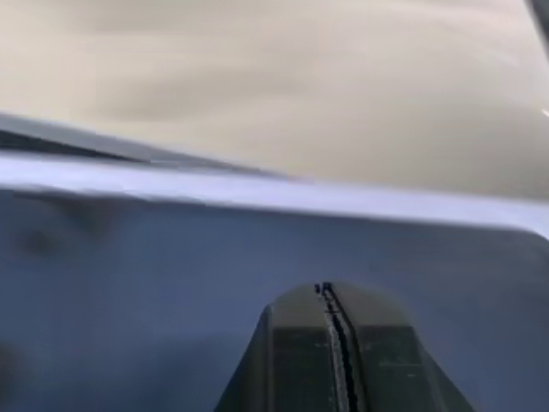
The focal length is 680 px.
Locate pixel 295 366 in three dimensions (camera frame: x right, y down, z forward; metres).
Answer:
(0.002, 0.017, 0.069)

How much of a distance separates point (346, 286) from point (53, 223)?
0.239 feet

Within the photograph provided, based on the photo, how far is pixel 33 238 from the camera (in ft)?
0.435

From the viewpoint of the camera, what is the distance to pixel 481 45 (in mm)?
337

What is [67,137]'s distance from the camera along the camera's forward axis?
0.697ft

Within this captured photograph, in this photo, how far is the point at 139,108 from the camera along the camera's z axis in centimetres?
23.4

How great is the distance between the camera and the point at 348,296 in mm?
84

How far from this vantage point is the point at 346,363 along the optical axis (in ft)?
0.237

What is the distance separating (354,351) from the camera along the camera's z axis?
0.240 feet

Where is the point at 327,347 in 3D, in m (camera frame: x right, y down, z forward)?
(0.006, 0.016, 0.073)

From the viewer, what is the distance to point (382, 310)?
0.081m

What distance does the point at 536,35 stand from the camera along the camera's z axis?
0.362 metres

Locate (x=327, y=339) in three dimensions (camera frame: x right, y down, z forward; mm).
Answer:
(6, 15, 74)
